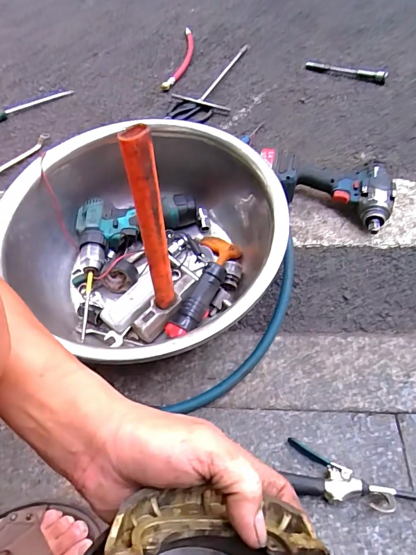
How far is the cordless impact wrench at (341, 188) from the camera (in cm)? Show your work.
Opposite edges: (262, 156), (393, 206)
Physical span across the view: about 25.4 cm
Apparent span = sqrt((393 - 262)^2 + (206 - 156)^2) = 140 px
Focal length: about 390 px
Distance from the camera = focal length * physical span / apparent span = 390 * 25.4 / 140 = 70.8 cm
